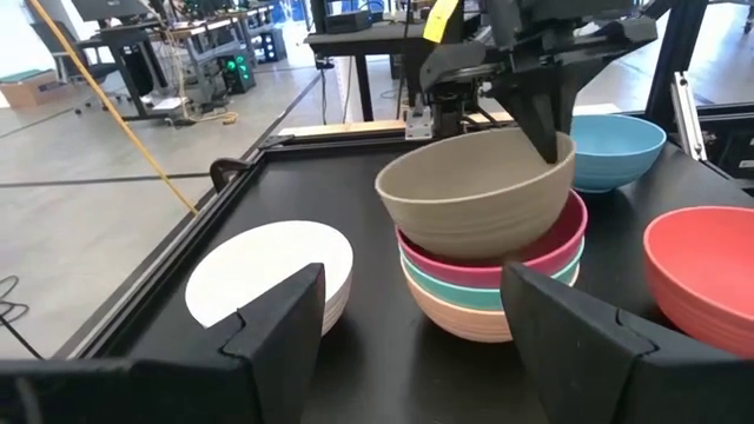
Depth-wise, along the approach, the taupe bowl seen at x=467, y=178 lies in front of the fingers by 26.3cm.
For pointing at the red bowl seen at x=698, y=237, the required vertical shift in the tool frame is down.
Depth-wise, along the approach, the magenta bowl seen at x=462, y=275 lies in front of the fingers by 13.6cm.
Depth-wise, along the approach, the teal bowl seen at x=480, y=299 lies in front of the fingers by 13.5cm.
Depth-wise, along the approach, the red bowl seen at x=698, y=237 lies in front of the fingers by 22.6cm.
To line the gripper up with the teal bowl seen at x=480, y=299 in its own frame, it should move 6.0cm right and 9.2cm down.
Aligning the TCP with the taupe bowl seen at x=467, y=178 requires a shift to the right.
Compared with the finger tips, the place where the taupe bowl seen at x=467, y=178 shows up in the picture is higher.
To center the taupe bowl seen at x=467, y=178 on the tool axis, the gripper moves 7.3cm right and 3.7cm down.
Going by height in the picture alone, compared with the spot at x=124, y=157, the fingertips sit lower.
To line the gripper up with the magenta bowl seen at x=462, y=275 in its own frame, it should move 4.6cm right and 7.3cm down.
